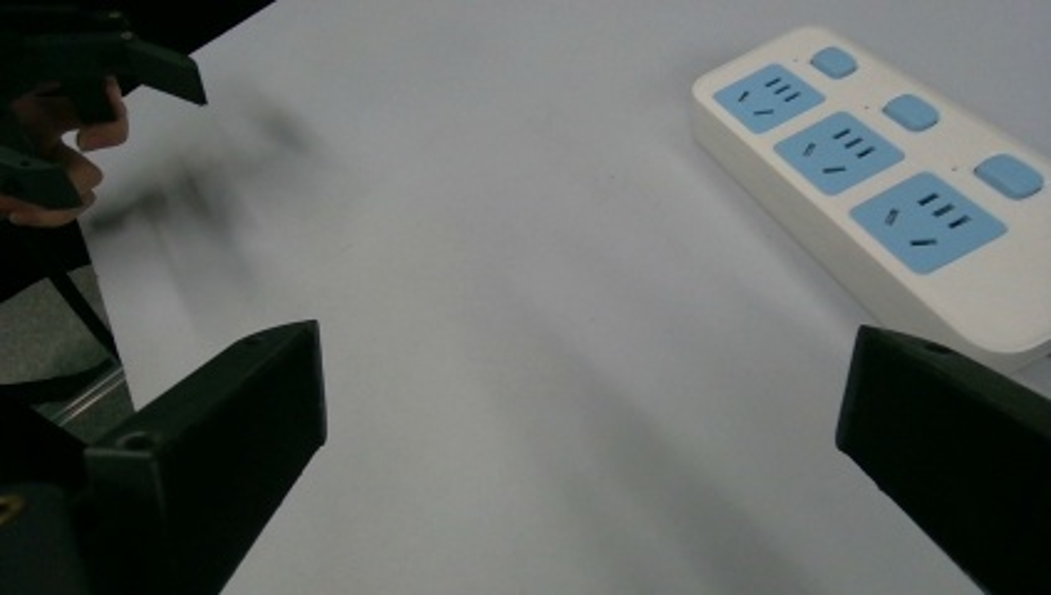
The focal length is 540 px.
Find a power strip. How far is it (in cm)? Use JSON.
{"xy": [898, 187], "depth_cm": 19.2}
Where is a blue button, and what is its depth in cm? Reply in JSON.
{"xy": [1002, 169], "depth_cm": 18.4}
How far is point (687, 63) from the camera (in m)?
0.30
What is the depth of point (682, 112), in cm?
27.9
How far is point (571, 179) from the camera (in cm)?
27.7
